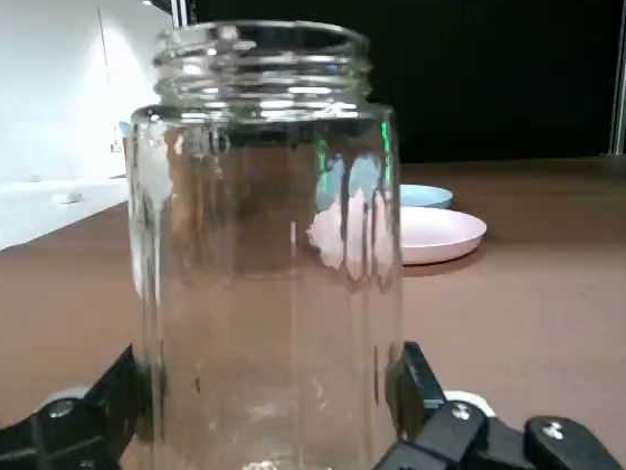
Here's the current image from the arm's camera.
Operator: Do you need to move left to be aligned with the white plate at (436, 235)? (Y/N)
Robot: N
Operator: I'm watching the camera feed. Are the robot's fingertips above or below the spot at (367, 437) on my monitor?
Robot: above
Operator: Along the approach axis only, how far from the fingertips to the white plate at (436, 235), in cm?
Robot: 33.7
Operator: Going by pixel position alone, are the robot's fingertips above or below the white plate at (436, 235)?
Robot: below
